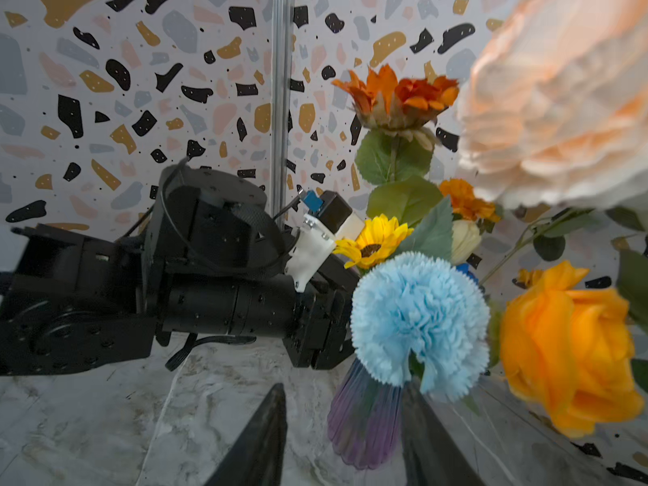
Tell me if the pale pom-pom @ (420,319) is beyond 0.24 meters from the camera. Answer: No.
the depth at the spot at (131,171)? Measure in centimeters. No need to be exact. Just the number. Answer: 55
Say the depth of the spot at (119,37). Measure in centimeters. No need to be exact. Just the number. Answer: 46
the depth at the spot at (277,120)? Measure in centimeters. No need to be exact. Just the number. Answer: 69
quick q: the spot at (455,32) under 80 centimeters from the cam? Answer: Yes.
